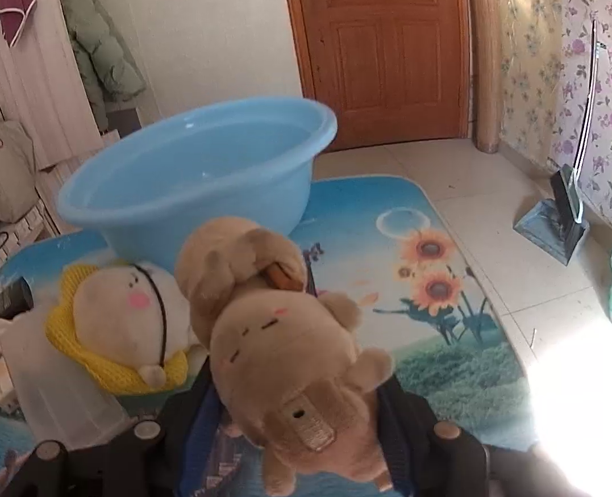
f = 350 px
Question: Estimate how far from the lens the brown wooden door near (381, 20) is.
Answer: 135.3 cm.

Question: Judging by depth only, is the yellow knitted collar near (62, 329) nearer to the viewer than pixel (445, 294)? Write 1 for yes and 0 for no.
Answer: 1

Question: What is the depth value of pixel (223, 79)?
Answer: 145.6 cm.

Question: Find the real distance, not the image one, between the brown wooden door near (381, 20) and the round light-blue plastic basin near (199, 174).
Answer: 146.0 cm.

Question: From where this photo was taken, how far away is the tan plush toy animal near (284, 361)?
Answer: 9.1 cm.

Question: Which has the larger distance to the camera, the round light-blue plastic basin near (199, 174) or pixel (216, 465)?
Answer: The round light-blue plastic basin near (199, 174).

